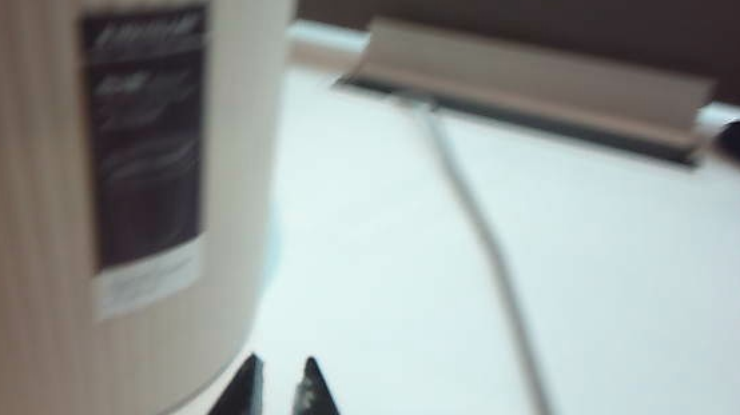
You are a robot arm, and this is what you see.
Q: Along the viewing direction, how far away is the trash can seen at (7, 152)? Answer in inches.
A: 7.6
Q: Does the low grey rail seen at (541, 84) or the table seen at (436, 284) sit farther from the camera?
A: low grey rail
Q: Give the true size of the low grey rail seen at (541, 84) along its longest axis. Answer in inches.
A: 14.5
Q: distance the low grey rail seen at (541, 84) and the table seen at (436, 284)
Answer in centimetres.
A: 37.0
